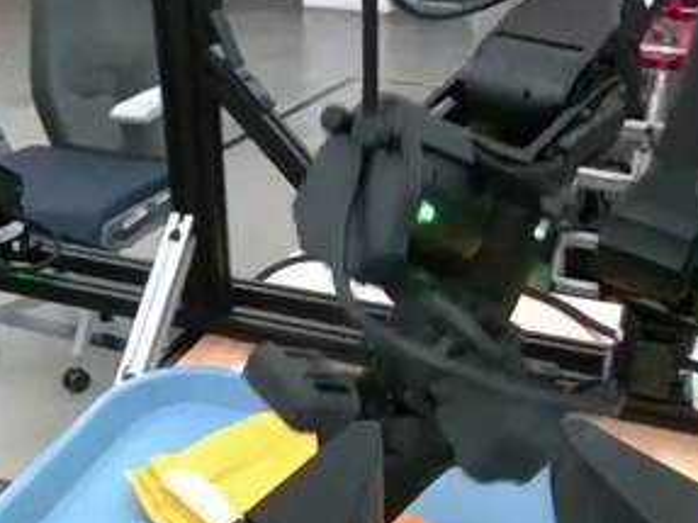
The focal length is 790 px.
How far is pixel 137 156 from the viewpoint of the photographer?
2207 millimetres

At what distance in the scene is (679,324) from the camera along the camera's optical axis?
54.2 centimetres

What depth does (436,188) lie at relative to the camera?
1.121ft

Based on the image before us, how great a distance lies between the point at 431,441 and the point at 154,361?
291mm

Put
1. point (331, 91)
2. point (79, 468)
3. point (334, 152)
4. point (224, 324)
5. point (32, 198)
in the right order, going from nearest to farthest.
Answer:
point (334, 152)
point (79, 468)
point (224, 324)
point (32, 198)
point (331, 91)

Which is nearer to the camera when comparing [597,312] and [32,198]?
[597,312]

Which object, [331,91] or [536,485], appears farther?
[331,91]

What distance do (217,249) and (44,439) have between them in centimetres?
138.5

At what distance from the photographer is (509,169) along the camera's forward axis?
352 millimetres

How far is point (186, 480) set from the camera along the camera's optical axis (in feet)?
1.524

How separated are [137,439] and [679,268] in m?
0.377

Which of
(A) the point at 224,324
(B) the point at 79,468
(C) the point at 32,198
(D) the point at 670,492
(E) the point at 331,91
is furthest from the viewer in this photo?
(E) the point at 331,91

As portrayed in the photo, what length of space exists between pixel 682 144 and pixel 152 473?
15.65 inches

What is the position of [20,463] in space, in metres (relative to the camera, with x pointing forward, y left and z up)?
(1.739, 0.724, -0.449)

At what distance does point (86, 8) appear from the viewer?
7.187 ft

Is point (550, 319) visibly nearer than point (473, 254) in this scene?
No

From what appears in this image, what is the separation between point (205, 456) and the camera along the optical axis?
0.496 meters

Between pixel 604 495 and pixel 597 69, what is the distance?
0.324 meters

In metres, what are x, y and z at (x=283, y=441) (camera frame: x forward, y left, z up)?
(0.512, 0.042, -0.119)

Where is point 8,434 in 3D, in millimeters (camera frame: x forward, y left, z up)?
(1839, 792, -405)

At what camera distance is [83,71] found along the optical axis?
7.305 ft

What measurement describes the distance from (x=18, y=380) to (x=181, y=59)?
170.0 cm

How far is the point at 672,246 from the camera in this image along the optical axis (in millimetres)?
501
